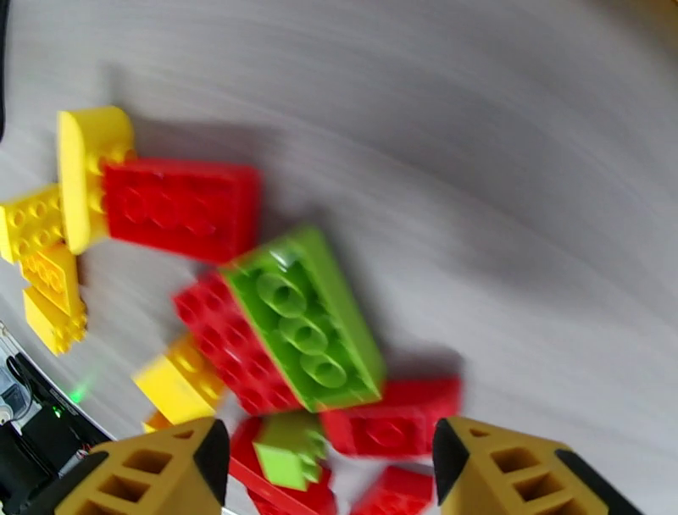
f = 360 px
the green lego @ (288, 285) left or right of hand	left
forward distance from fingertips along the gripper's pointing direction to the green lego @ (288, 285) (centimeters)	4.5
